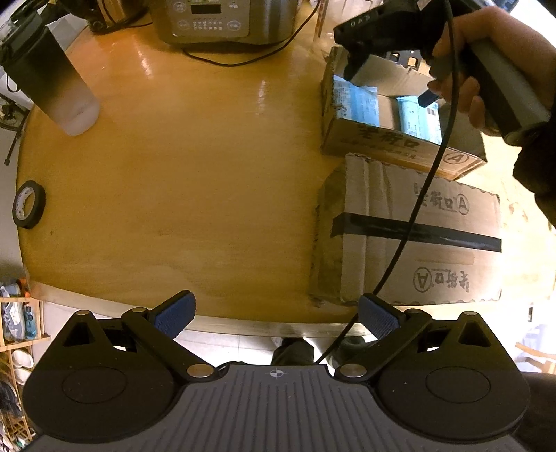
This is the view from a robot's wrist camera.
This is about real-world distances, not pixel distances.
pixel column 120, row 241 / pixel column 118, row 131 distance ... 15.9 centimetres
pixel column 120, row 241 observed depth ... 27.1 centimetres
pixel column 386, row 361 distance from lens ... 6.2 centimetres
pixel column 87, row 264 depth estimate ... 26.1 centimetres
pixel column 203, row 443 observed depth ... 3.7 centimetres
